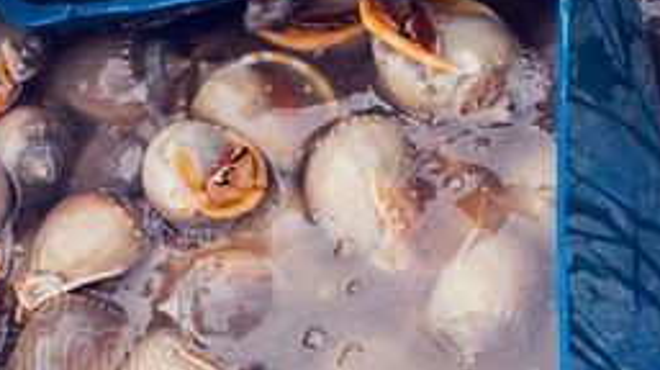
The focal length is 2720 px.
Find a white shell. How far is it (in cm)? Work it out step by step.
Position in the image: (360, 186)
Edges: (347, 119), (381, 268)
Span in pixels = √((381 − 347)² + (268 − 119)²) = 153 px
Real span ≈ 7.4 cm
Depth = focal length × real span ÷ span in pixels = 2720 × 7.4 ÷ 153 = 131.6 cm
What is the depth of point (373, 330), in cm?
130.3
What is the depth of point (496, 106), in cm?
130.4
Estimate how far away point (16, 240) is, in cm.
141.9
